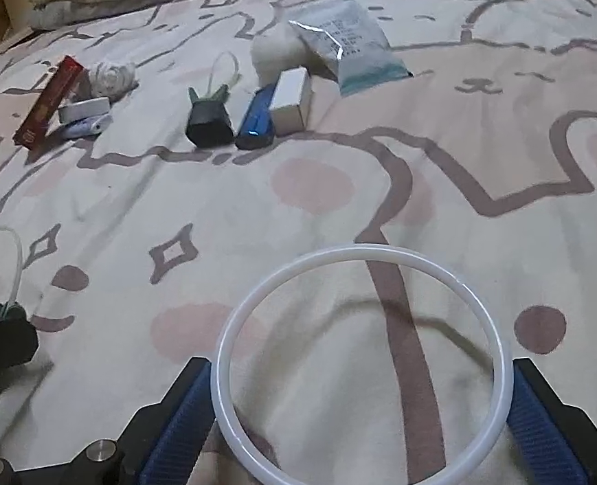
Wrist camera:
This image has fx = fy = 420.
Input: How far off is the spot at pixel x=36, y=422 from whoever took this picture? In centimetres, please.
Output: approximately 13.3 cm
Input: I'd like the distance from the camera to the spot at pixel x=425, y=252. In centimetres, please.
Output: approximately 16.4 cm
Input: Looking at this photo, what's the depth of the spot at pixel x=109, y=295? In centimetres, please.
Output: approximately 17.7 cm
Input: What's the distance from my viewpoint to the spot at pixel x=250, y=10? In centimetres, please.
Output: approximately 51.5 cm
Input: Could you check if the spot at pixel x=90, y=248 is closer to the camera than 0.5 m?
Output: yes
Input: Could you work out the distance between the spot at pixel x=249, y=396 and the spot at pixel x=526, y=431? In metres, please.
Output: approximately 0.084 m
